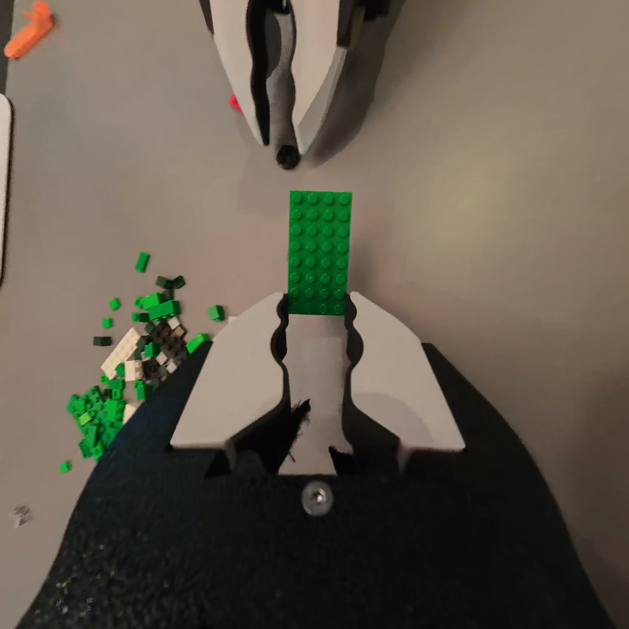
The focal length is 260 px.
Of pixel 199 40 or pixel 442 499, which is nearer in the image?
pixel 442 499

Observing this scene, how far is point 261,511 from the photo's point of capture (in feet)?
0.156

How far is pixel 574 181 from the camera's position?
140mm

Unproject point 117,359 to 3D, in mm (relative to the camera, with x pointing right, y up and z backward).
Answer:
(-167, -38, -224)

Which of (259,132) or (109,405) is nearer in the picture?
(259,132)

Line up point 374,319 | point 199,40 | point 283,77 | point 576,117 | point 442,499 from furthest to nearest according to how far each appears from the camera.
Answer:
point 199,40, point 283,77, point 576,117, point 374,319, point 442,499

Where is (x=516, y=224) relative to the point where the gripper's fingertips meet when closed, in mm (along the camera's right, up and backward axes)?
(112, 41, -3)

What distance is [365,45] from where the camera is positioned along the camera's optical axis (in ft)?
0.575

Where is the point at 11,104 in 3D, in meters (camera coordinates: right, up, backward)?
(-0.328, 0.227, -0.286)

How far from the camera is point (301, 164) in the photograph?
0.186 meters

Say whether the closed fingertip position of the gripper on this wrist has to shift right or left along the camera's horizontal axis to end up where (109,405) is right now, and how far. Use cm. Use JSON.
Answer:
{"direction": "left", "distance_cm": 17.0}

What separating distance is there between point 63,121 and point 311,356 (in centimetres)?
33.9

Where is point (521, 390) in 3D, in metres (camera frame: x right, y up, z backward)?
(0.113, -0.042, -0.144)

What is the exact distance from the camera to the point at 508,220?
14.8 cm

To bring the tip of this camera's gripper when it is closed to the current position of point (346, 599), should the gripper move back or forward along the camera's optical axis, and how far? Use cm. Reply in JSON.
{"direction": "back", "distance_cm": 10.5}

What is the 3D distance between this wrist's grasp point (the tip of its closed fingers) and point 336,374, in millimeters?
59

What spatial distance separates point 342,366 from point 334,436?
4.6 cm

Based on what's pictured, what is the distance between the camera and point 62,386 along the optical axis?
247 mm

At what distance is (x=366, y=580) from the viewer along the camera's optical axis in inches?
1.59

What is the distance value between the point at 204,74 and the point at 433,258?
233 millimetres

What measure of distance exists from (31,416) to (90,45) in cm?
36.2

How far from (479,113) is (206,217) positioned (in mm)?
193

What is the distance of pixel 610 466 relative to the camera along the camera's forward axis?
0.431 ft

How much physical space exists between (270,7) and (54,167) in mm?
260

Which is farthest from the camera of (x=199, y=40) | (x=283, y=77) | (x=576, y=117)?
(x=199, y=40)

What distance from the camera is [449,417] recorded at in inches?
2.70

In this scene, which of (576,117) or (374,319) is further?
(576,117)
